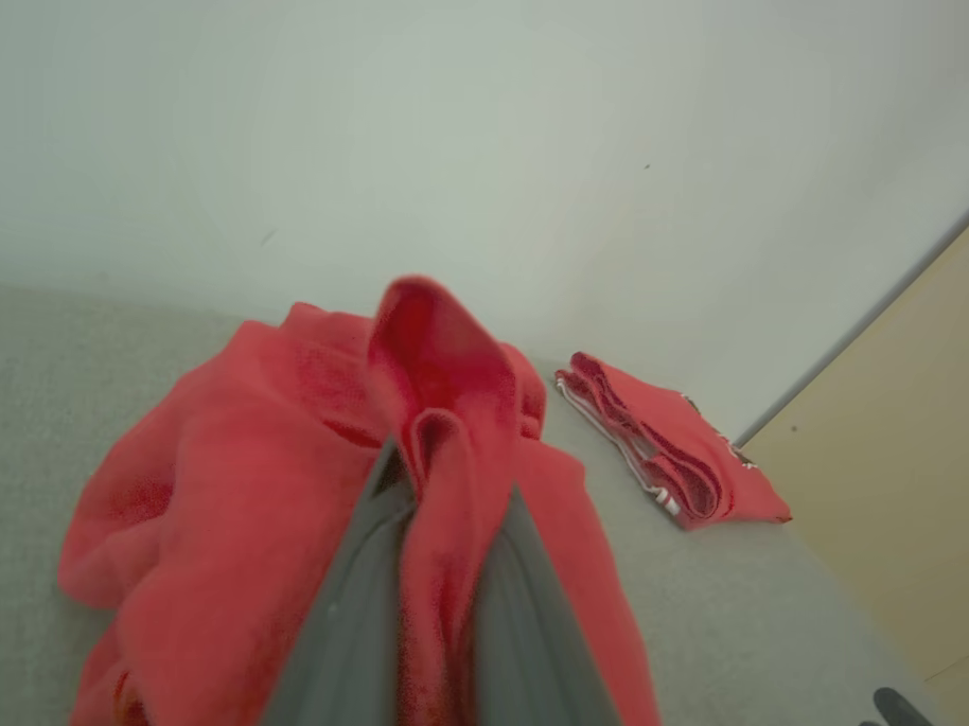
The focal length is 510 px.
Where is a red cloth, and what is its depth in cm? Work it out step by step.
Position in the image: (682, 457)
Edge pixels: (576, 353), (743, 519)
Size in pixels = sqrt((743 - 576)**2 + (519 - 353)**2) = 235 px
Actual size ~ 19.0 cm
Depth = focal length * actual size / size in pixels = 510 * 19.0 / 235 = 41.2 cm
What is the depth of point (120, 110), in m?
0.353
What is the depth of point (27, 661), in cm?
14.1
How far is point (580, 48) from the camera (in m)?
0.456
